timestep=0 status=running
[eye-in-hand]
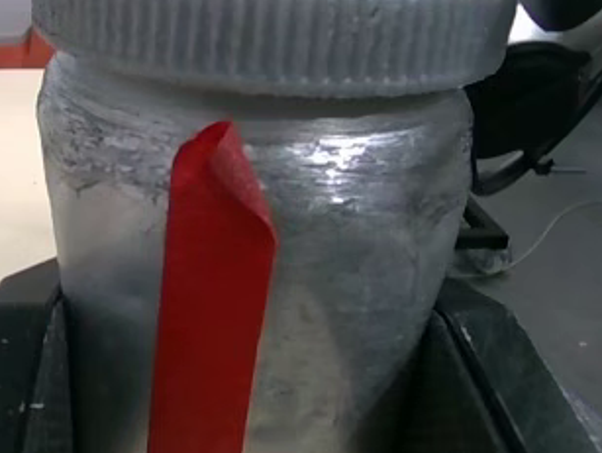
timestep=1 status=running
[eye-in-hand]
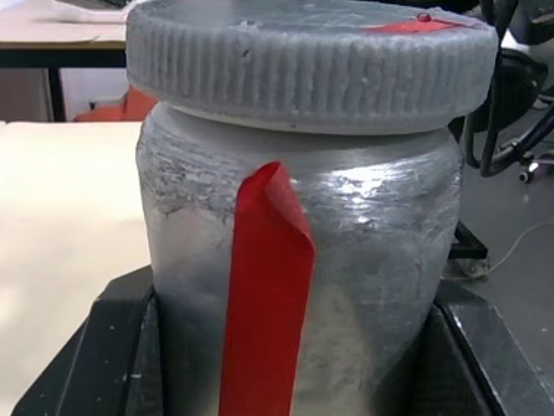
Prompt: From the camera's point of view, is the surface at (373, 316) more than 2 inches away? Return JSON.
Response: {"answer": true}

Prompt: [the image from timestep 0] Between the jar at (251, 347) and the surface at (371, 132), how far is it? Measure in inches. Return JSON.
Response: {"answer_in": 0.9}

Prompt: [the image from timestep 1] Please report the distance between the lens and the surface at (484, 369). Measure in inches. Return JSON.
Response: {"answer_in": 2.7}

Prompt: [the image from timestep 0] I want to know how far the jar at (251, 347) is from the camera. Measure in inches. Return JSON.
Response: {"answer_in": 2.8}

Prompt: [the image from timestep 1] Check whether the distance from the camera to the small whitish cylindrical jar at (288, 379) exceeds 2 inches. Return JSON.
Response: {"answer": true}

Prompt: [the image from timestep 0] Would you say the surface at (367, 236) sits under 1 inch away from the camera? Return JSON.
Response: {"answer": false}

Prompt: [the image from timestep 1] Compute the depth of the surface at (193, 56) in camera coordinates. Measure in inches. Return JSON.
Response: {"answer_in": 2.5}

